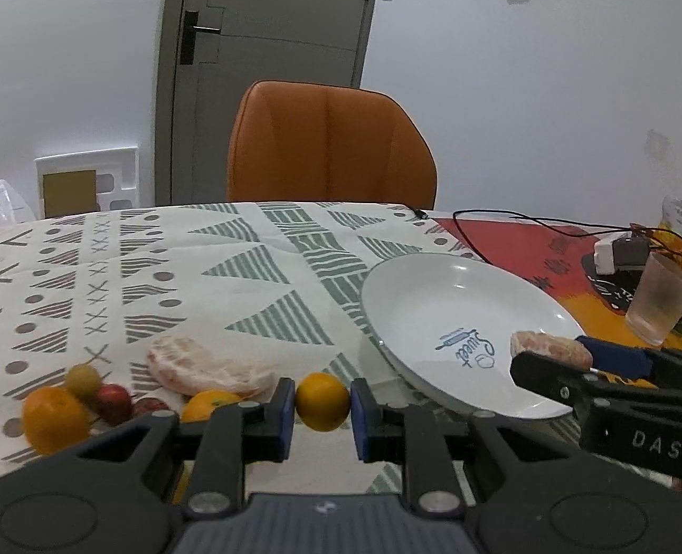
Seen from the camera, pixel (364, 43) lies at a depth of 1.547 m.
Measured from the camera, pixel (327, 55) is 1.517 m away.
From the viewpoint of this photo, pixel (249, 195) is 0.652 m away.
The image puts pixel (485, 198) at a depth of 1.098 m.
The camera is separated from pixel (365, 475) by 0.198 m.
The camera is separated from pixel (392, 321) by 0.307 m.
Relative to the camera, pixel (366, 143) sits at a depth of 0.817 m.
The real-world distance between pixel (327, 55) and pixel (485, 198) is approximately 0.971 m.
